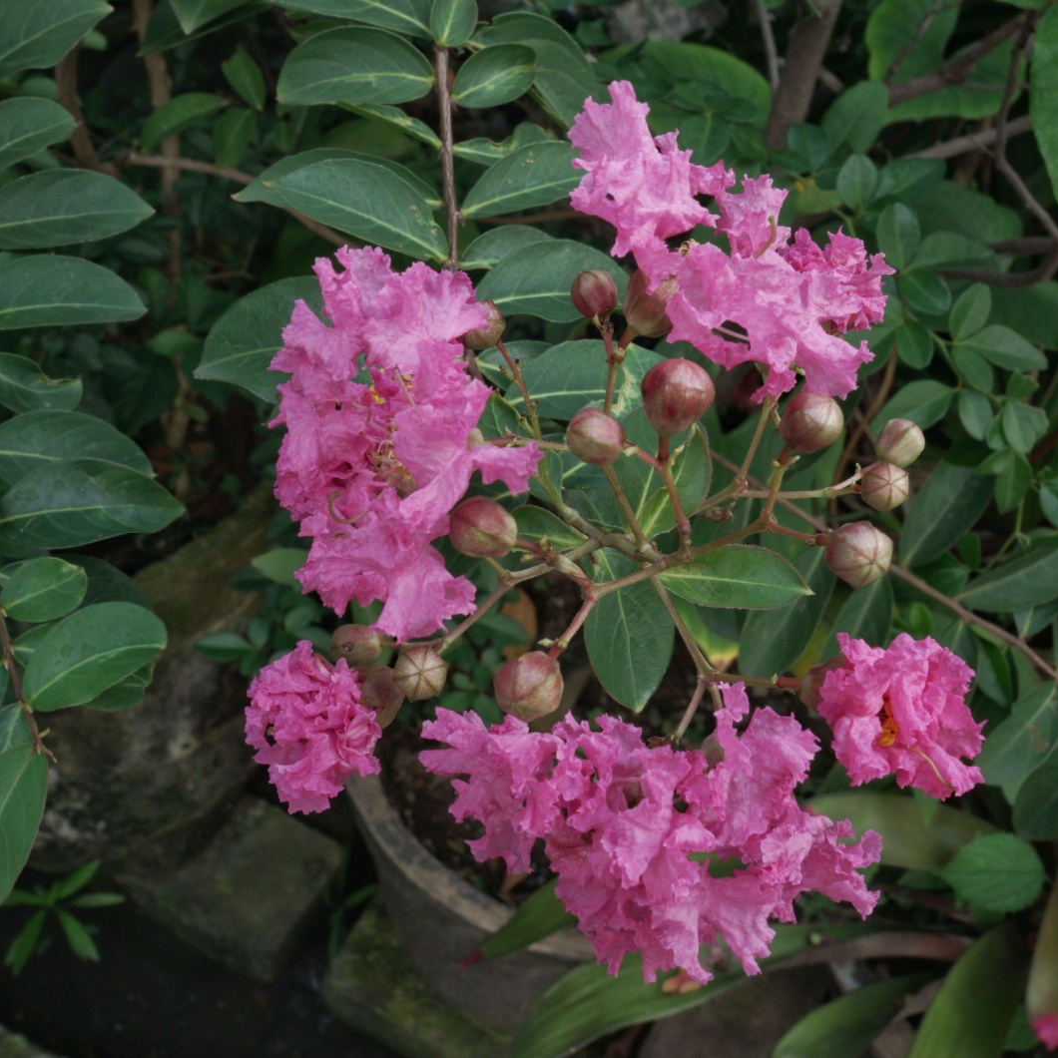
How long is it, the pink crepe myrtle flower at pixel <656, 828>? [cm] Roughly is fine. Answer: Approximately 10 cm
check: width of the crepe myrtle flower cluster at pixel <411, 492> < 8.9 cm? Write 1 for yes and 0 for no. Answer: 0
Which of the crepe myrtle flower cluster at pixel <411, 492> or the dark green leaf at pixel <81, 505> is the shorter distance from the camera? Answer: The crepe myrtle flower cluster
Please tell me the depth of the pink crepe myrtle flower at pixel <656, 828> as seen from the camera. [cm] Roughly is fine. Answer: Approximately 29 cm
